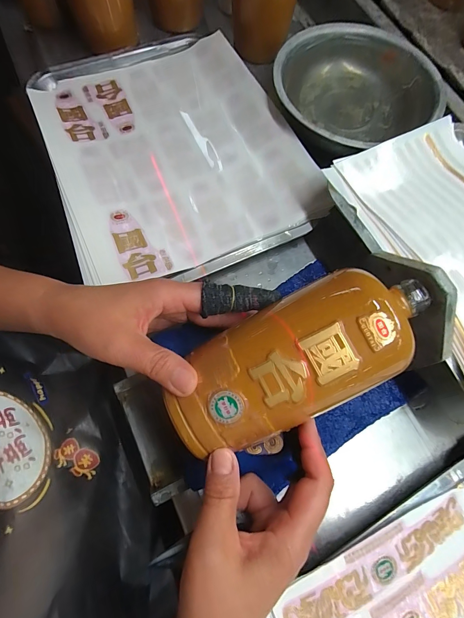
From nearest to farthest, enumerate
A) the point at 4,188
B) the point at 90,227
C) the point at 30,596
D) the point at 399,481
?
the point at 30,596 < the point at 399,481 < the point at 90,227 < the point at 4,188

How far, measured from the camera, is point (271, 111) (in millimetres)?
390

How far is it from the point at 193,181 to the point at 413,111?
0.282 metres

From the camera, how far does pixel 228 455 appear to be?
20.2 cm

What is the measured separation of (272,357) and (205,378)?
0.150 feet

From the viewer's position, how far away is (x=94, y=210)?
1.107ft

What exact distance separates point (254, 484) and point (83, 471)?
139 mm

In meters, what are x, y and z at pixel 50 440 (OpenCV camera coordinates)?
(-0.152, 0.110, 0.260)

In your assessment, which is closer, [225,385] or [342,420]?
[225,385]

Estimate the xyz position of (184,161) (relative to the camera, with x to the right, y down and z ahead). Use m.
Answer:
(-0.057, -0.178, 0.379)

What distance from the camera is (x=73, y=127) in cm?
38.5

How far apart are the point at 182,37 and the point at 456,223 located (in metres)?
0.434

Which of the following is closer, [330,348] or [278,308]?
[330,348]

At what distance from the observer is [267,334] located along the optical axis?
0.198m

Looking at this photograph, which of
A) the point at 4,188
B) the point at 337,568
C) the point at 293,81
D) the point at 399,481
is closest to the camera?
the point at 337,568

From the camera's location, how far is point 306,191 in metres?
0.355

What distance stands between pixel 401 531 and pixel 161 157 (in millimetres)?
445

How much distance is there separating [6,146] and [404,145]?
3.304 feet

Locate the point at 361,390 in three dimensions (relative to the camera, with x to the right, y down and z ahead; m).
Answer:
(0.087, 0.055, 0.210)

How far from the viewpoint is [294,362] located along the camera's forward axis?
0.188 meters

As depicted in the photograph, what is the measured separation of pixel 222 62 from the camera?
1.376 feet

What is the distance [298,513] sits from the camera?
0.186 m

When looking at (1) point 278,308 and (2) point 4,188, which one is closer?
(1) point 278,308
